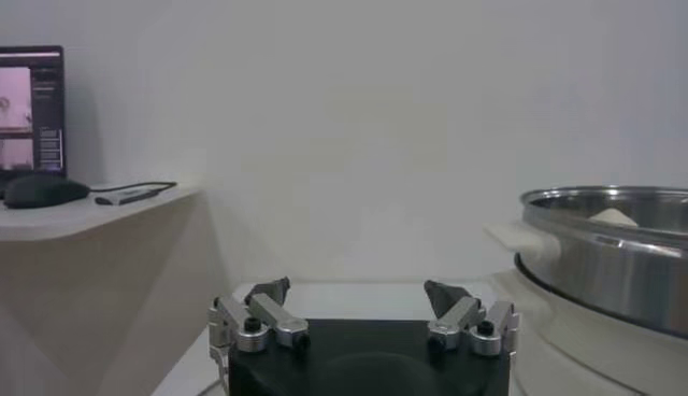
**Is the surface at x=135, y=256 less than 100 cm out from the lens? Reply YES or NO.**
YES.

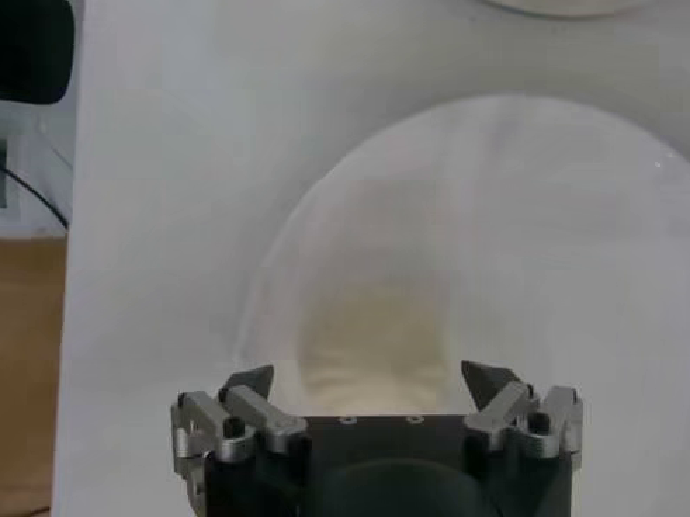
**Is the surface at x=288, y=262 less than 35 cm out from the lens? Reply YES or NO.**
YES.

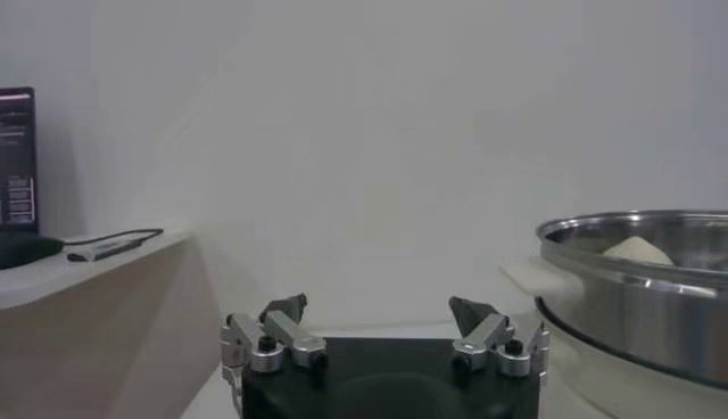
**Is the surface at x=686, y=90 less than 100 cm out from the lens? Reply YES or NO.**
YES.

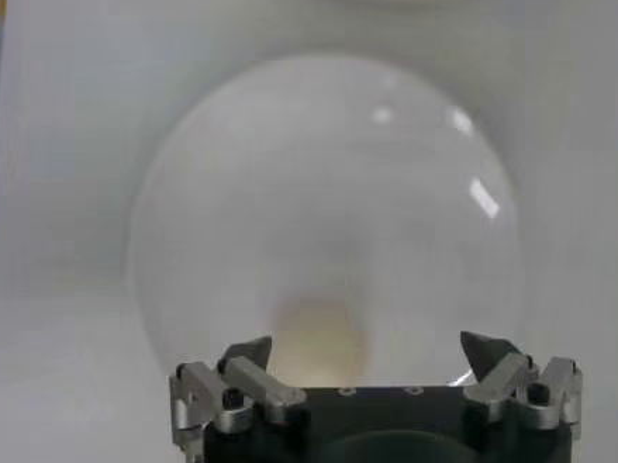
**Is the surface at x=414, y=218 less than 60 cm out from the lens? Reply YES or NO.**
YES.

